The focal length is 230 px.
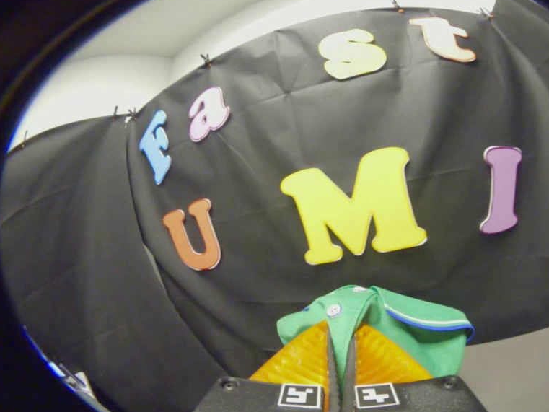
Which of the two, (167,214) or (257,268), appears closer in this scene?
(257,268)

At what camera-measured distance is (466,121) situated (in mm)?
413

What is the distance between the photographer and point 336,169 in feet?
1.955

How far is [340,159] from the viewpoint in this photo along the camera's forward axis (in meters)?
0.586

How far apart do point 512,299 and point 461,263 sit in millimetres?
279

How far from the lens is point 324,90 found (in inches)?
22.59

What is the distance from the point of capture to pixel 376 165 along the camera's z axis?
54.4 centimetres

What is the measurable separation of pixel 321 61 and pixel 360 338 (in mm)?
749

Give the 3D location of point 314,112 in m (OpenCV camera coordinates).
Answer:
(0.092, -0.302, 0.597)

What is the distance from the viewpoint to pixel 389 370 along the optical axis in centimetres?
6.8

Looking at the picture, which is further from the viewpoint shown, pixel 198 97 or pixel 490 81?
pixel 198 97

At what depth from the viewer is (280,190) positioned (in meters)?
0.679

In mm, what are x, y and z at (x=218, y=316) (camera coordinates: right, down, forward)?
(-275, 520, 878)

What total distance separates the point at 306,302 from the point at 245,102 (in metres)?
0.783

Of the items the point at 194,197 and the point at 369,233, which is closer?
the point at 369,233

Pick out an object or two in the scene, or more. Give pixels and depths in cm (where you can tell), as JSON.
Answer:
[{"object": "black cloth wall", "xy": [280, 132], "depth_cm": 65.2}, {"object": "white ceiling", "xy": [222, 16]}, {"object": "green garment", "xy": [413, 327]}]

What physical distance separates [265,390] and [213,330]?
110.7cm

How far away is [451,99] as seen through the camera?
1.371ft
